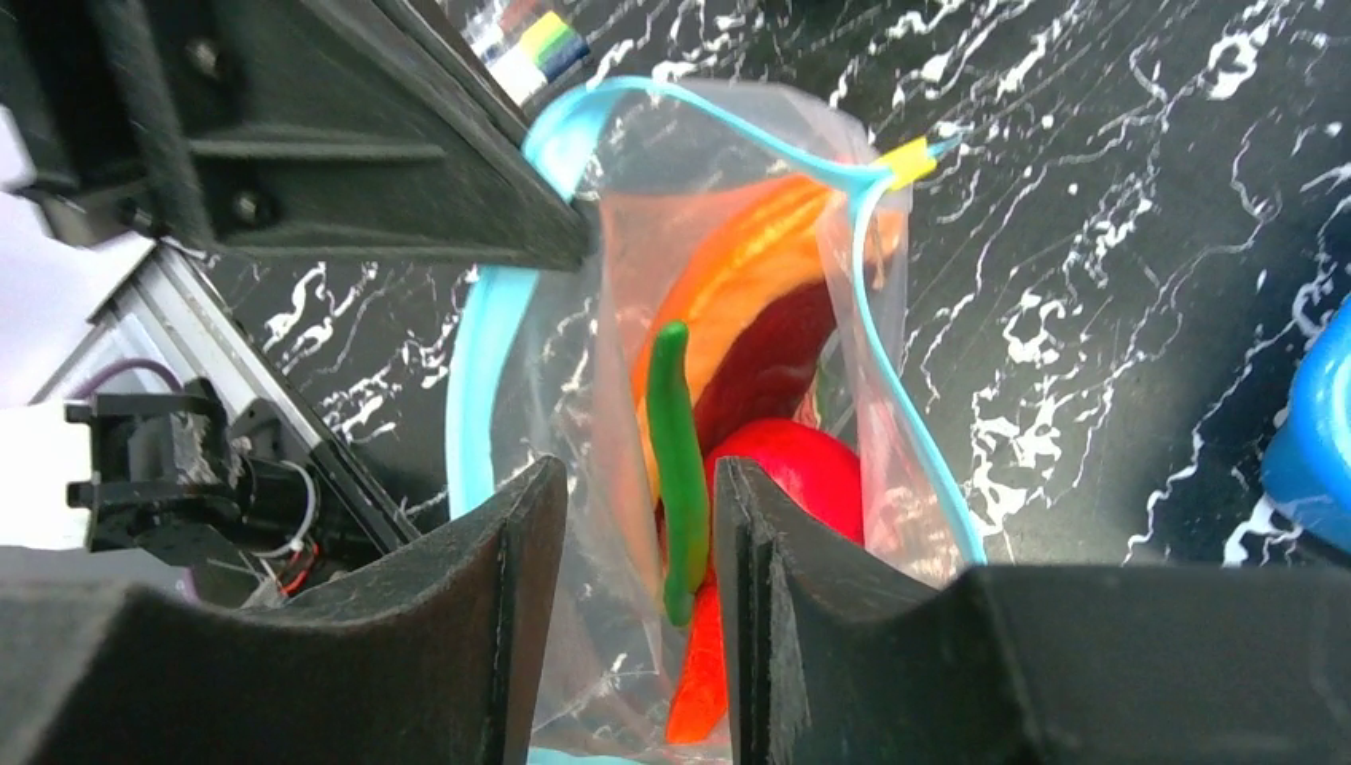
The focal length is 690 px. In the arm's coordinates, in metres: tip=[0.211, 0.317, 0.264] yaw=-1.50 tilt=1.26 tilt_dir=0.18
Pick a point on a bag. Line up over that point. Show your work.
Bag: pixel (653, 139)
Spot straight below the gripper: (806, 577)
Error right in the picture ≈ 0.009 m, ignoring height (the point only appears left of the landing spot because of the viewpoint)
Error up in the picture ≈ 0.074 m
Picture right, in the arm's axes = (cos(yaw), sin(yaw)) = (cos(-1.50), sin(-1.50)) = (0.071, -0.997)
Picture up, in the arm's axes = (-sin(yaw), cos(yaw)) = (0.997, 0.071)
Move = error right * picture right + error up * picture up = 0.009 * (0.071, -0.997) + 0.074 * (0.997, 0.071) = (0.074, -0.004) m
Goal = tip + move = (0.211, 0.317) + (0.074, -0.004) = (0.285, 0.313) m
Distance to move = sqrt(0.074^2 + (-0.004)^2) = 0.074 m
Lined up to begin with (within 0.02 m)? 0.074 >= 0.02, so no
